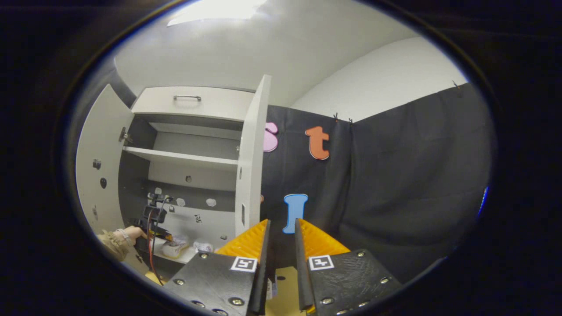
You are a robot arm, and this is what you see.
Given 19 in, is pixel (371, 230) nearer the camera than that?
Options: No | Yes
No
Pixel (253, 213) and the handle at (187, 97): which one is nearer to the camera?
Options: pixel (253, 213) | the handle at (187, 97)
pixel (253, 213)
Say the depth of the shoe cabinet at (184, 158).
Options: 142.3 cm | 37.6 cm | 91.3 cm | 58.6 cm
37.6 cm
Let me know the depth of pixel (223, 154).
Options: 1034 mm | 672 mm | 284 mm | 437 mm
672 mm
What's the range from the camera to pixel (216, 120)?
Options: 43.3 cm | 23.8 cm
43.3 cm
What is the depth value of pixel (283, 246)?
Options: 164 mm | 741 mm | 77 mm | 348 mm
741 mm
